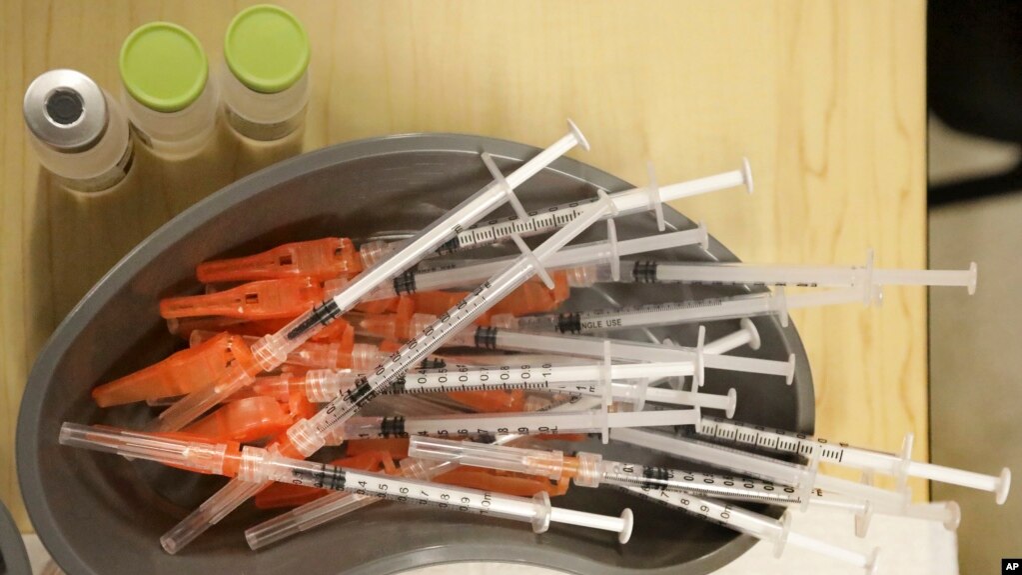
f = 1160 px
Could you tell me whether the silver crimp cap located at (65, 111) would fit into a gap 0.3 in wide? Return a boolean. false
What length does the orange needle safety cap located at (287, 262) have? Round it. That's around 2 in.
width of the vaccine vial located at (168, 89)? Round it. 1 in wide.
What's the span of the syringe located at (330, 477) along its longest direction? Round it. My estimate is 6 in.
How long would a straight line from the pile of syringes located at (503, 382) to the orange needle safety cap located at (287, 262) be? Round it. Around 3 in, point to point.
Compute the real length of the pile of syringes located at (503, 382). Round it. I make the pile of syringes located at (503, 382) about 10 in.
